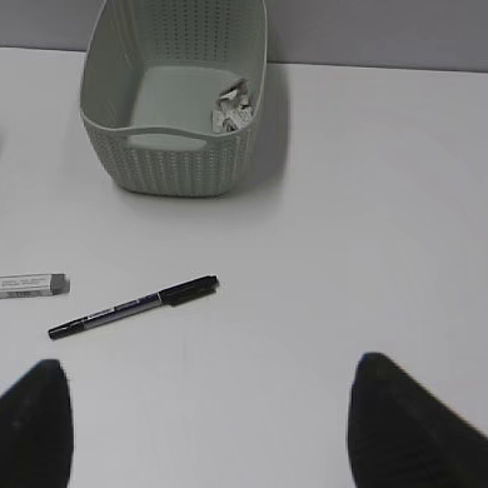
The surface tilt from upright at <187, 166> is 9°.
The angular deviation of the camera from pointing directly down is 36°.
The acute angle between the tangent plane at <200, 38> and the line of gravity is 11°.
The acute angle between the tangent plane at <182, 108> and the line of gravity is 89°.
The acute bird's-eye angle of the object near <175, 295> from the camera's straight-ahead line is 67°.
